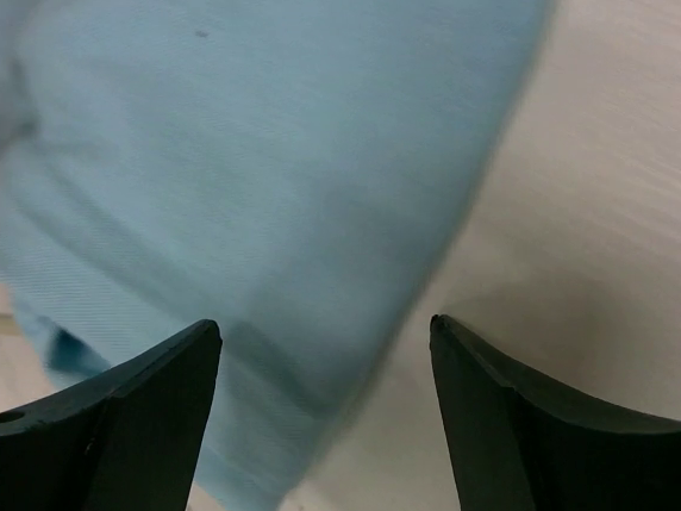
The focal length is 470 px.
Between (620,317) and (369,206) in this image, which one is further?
(369,206)

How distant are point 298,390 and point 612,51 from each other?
0.15 metres

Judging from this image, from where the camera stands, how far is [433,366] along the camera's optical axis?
0.486 feet

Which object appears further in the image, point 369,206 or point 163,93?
point 163,93

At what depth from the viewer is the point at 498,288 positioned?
135mm

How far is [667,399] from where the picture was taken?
112 mm

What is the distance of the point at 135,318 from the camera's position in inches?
8.78

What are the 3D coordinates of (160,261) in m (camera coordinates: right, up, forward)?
(-0.084, -0.003, 0.219)

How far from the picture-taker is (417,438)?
157 mm

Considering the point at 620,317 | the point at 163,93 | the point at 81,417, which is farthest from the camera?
the point at 163,93

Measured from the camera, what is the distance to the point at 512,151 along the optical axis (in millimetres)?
128

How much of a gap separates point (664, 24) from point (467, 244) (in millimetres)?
69

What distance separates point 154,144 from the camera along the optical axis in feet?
0.71

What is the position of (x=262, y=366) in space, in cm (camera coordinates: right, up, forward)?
(-3.2, -4.6, 19.4)

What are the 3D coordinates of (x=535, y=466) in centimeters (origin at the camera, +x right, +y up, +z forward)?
(2.9, -3.1, 6.9)

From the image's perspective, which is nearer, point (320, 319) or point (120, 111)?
point (320, 319)

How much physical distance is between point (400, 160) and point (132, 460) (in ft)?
0.36

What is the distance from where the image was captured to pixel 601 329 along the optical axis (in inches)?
4.70

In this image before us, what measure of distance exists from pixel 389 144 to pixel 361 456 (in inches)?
4.41

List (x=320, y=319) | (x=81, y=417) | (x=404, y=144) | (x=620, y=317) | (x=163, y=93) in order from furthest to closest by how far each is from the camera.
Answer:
(x=163, y=93) → (x=320, y=319) → (x=404, y=144) → (x=620, y=317) → (x=81, y=417)

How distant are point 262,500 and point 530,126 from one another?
0.19m

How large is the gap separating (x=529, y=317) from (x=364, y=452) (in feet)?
0.27

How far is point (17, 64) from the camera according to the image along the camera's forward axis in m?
0.29
